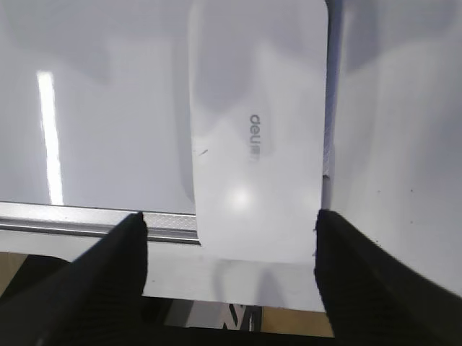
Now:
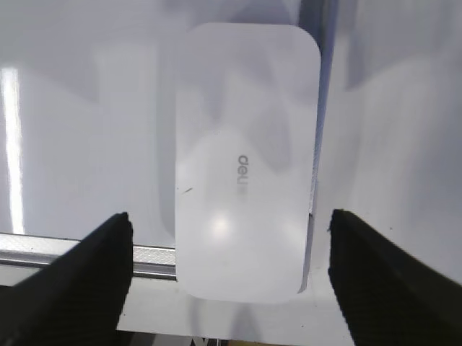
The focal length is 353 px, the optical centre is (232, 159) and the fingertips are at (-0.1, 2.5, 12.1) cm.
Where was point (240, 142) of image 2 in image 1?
[251, 103]
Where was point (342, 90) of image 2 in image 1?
[354, 67]
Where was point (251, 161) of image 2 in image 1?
[263, 121]
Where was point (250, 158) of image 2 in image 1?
[262, 118]
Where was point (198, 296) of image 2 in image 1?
[222, 257]
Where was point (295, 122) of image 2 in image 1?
[305, 81]
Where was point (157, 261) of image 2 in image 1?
[181, 227]
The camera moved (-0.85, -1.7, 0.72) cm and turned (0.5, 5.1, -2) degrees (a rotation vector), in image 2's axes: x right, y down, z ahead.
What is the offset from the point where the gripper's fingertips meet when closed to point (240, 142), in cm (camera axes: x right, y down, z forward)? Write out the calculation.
Same point in image 1: (251, 103)
Lens distortion: small
Corrected for the turn = (251, 103) rotated by (-0.5, -5.1, 2) degrees = (221, 106)
Parallax in y = 106 - 142 = -36 px
Pixels from centre = 106 - 159 = -53 px
Depth = (focal length * move down - pixels from centre * move ahead) / parallax = (353 * (-1.7) - (-53) * 0.72) / (-36) = (-600.1 - (-38.16)) / (-36) = -561.94 / (-36) = 15.6 cm
Right of the camera = (x - centre x) * depth / focal length = (240 - 232) * 15.6 / 353 = 0.4 cm
Down from the camera = (y - centre y) * depth / focal length = (142 - 159) * 15.6 / 353 = -0.8 cm
Offset = (right, down, depth) - fingertips = (0.4, -0.8, 15.6) - (-0.1, 2.5, 12.1) = (0.5, -3.3, 3.5) cm
Between the fingers? no
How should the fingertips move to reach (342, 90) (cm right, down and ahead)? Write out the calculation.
Same point in image 1: (354, 67)
Lens distortion: small
Corrected for the turn = (354, 67) rotated by (-0.5, -5.1, 2) degrees = (323, 76)
Parallax in x = 323 - 342 = -19 px
Pixels from centre = 323 - 232 = 91 px
Depth = (focal length * move right - pixels from centre * move ahead) / parallax = (353 * (-0.85) - 91 * 0.72) / (-19) = (-300.05 - 65.52) / (-19) = -365.57 / (-19) = 19.2 cm
Right of the camera = (x - centre x) * depth / focal length = (342 - 232) * 19.2 / 353 = 6.0 cm
Down from the camera = (y - centre y) * depth / focal length = (90 - 159) * 19.2 / 353 = -3.8 cm
Offset = (right, down, depth) - fingertips = (6.0, -3.8, 19.2) - (-0.1, 2.5, 12.1) = (6.1, -6.3, 7.1) cm
Between the fingers? no
